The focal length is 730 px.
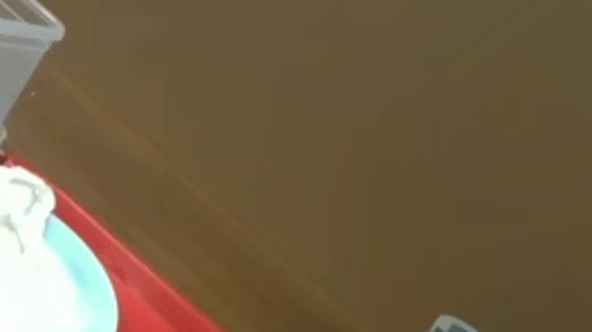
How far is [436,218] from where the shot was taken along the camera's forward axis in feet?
1.988

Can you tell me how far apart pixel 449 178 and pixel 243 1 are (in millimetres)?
241

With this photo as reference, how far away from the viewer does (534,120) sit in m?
0.575

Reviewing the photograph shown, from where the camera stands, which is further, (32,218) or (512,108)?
(512,108)

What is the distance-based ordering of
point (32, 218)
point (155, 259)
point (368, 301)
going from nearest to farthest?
point (32, 218), point (155, 259), point (368, 301)

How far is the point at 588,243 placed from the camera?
22.15 inches

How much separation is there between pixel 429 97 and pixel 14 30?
1.051 ft

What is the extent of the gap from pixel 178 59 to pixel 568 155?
0.356m

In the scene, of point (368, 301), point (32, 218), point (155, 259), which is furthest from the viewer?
point (368, 301)

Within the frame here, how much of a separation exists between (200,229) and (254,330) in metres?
0.123

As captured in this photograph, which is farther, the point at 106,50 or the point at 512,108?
the point at 106,50

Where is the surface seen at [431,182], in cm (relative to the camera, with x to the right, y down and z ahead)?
(11.3, 1.5, 60.7)

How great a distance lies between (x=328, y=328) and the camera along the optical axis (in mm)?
602

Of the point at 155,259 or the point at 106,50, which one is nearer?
the point at 155,259

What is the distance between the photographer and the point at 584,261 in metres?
0.564

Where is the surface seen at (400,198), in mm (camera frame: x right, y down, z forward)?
(88, 29, 617)

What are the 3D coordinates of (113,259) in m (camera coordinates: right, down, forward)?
(-0.121, 0.062, 0.480)

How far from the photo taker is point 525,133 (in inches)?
22.76

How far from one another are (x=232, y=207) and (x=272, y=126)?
0.085 meters

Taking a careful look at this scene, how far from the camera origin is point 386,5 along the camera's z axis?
615 mm

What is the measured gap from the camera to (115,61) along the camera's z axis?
71.8 cm

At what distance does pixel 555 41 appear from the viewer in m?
0.568

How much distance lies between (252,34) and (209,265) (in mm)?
214
